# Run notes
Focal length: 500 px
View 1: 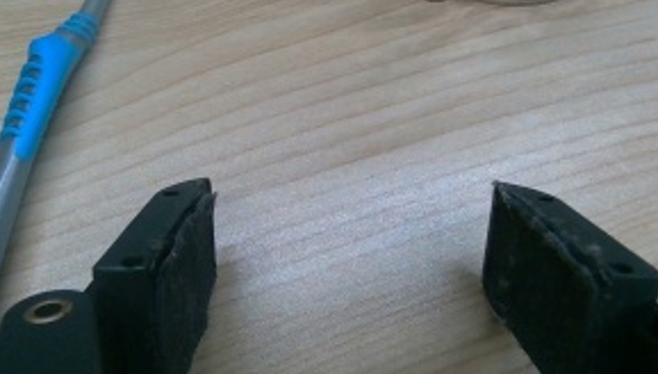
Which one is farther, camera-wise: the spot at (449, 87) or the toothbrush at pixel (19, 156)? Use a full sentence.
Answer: Between the spot at (449, 87) and the toothbrush at pixel (19, 156), the more distant from the lens is the spot at (449, 87).
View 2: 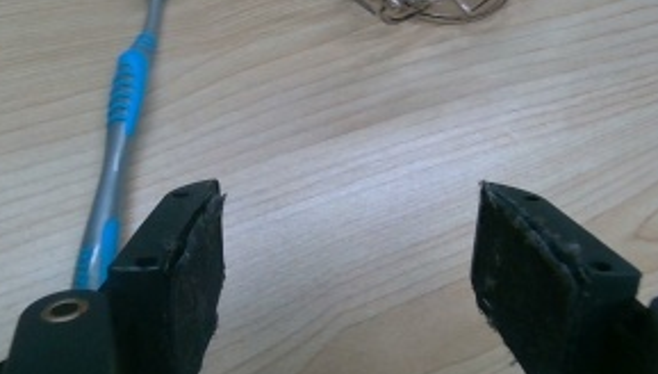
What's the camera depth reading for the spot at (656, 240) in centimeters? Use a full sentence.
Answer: The depth at the spot at (656, 240) is 18 centimetres.
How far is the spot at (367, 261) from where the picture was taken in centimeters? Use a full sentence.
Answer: The z-distance from the camera to the spot at (367, 261) is 16 centimetres.
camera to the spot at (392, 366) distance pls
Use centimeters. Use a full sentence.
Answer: From the viewpoint of this photo, the spot at (392, 366) is 15 centimetres away.
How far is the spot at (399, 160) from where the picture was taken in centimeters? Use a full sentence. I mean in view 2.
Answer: The camera is separated from the spot at (399, 160) by 18 centimetres.
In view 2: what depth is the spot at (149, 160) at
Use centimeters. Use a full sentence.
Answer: The picture puts the spot at (149, 160) at a depth of 17 centimetres.
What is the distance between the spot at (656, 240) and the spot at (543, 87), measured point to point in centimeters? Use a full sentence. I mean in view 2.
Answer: The spot at (656, 240) and the spot at (543, 87) sit about 7 centimetres from each other.
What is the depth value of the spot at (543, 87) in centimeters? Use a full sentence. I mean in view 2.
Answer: The estimated depth of the spot at (543, 87) from the camera is 21 centimetres.
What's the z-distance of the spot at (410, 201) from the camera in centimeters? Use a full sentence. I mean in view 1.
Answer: The spot at (410, 201) has a depth from the camera of 12 centimetres.
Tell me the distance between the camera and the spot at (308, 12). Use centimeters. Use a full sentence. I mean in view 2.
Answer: The spot at (308, 12) has a depth from the camera of 21 centimetres.
